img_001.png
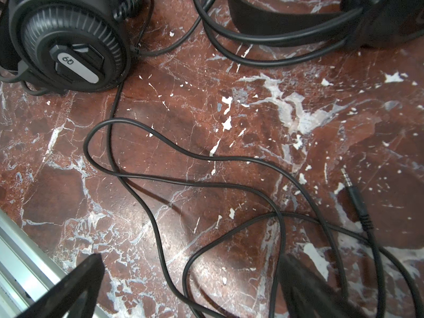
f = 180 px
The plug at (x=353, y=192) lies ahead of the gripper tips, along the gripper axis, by 5 centimetres.
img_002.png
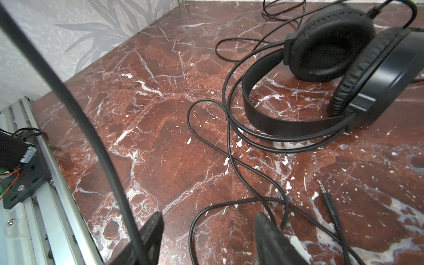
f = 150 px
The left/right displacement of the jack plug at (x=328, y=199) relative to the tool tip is 13 centimetres right.
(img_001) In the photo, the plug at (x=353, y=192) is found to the right of the gripper.
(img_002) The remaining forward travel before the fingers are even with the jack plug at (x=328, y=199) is 5 centimetres.
